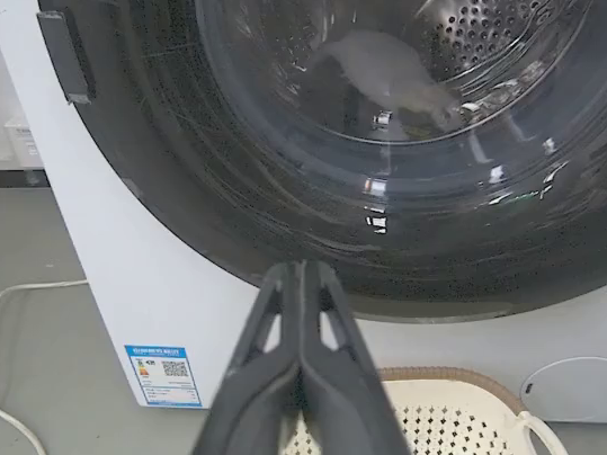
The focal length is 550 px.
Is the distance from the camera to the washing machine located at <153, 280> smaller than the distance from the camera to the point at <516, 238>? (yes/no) No.
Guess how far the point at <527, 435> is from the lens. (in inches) 19.1 in.
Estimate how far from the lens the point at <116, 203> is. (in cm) 48.6 cm.
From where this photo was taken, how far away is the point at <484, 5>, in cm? 40.2 cm.
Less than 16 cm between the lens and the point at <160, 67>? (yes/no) No.
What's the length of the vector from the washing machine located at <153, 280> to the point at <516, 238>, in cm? 33.5 cm.
